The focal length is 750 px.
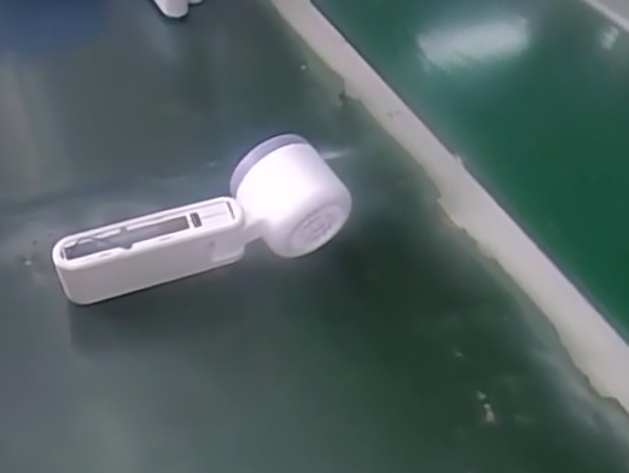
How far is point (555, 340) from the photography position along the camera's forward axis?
416mm

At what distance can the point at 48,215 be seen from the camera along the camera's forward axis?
461 millimetres

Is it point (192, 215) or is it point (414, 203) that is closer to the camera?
point (192, 215)

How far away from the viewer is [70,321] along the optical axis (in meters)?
0.419

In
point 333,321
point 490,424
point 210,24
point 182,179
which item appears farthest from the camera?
point 210,24

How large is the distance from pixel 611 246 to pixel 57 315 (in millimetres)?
1140

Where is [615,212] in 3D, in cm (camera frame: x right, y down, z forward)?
(54.0, -4.2, 131.4)

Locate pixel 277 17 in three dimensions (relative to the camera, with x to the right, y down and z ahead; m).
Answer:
(-0.031, -0.182, 0.625)

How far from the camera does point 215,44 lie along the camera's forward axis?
2.049 ft

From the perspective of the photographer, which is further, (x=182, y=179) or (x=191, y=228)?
(x=182, y=179)

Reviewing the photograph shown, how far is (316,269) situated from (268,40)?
9.50 inches

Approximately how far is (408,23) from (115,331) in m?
0.930

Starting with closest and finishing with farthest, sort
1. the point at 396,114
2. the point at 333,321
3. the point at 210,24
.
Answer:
the point at 333,321 → the point at 396,114 → the point at 210,24

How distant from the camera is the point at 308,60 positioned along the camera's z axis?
1.978 ft

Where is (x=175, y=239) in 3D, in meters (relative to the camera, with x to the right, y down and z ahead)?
(-0.075, 0.002, 0.410)

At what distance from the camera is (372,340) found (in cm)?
41.8

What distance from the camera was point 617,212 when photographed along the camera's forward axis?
1.314 meters

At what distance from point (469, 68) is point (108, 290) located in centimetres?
102.5

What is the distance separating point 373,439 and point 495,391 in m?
0.075

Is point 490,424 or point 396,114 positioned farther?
point 396,114

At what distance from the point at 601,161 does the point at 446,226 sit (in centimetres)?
91.6

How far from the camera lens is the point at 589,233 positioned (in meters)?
1.343

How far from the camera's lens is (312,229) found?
441mm
